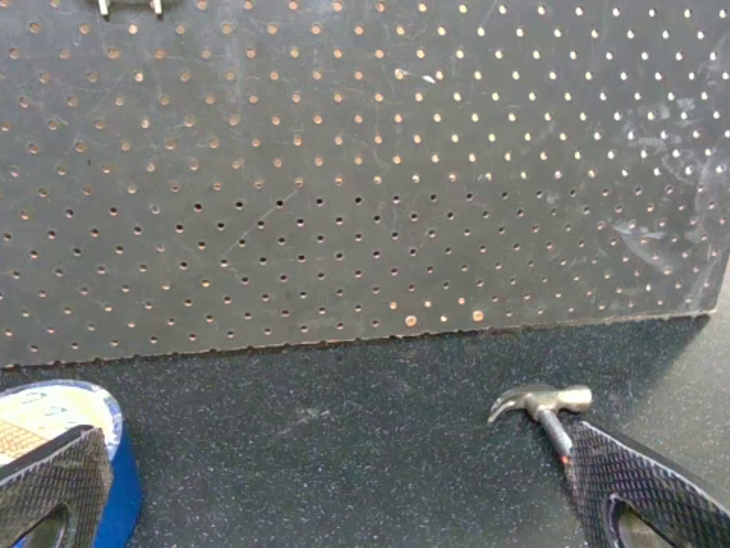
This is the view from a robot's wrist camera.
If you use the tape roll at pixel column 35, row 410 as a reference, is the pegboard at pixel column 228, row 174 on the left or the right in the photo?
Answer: right
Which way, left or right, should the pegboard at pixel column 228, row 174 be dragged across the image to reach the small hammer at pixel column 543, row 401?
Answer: right
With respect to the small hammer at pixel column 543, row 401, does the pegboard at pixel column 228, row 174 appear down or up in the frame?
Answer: up
